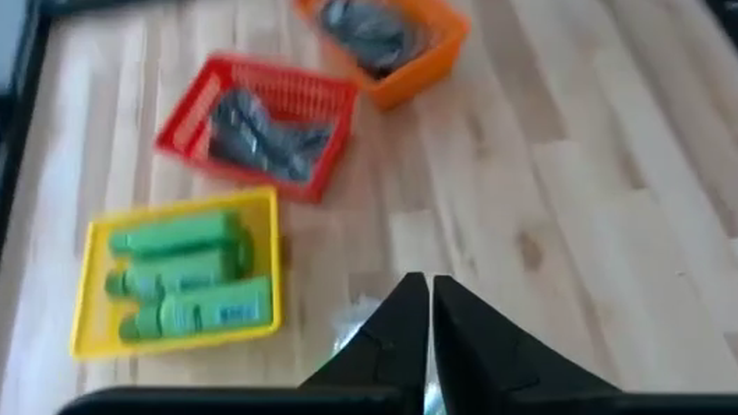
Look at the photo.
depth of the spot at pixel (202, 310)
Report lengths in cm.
32.6

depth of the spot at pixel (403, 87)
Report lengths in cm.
42.4

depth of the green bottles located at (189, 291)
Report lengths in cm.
33.8

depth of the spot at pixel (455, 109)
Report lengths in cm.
43.7

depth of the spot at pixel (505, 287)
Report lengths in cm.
35.6

